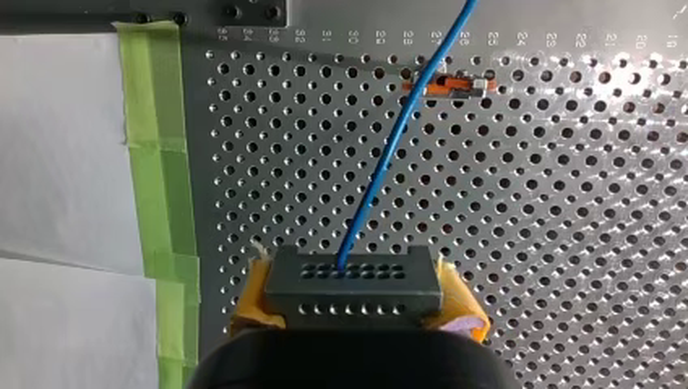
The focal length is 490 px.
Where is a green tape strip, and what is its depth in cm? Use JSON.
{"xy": [150, 41], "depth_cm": 38.0}
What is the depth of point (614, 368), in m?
0.41
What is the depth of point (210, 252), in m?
0.43
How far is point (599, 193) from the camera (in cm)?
37.3
